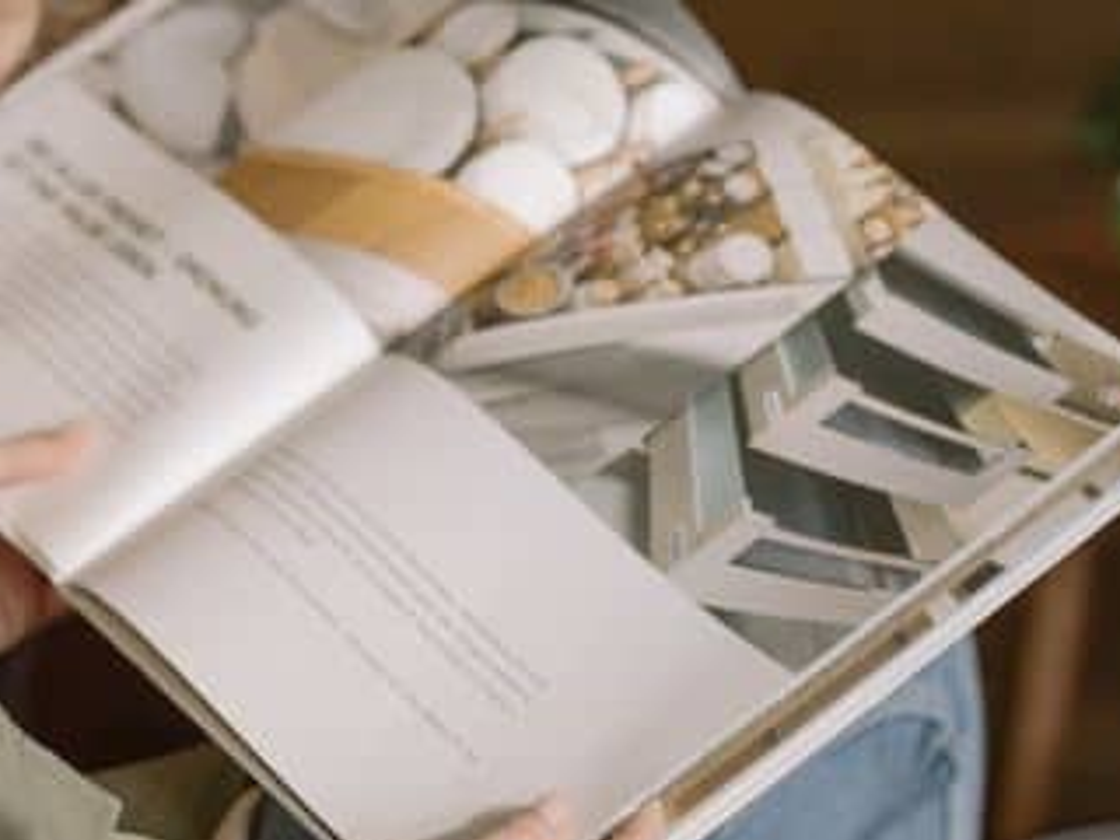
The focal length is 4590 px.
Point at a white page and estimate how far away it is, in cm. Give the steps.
Pixel: (428, 628)
Edge pixels: (127, 544), (736, 726)
Size in pixels = sqrt((736 - 127)^2 + (726 - 544)^2) = 636 px
True size ≈ 21.0 cm
Depth = focal length * true size / size in pixels = 4590 * 21.0 / 636 = 151.6 cm
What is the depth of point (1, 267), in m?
1.642
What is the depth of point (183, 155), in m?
1.660
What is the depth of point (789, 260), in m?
1.590
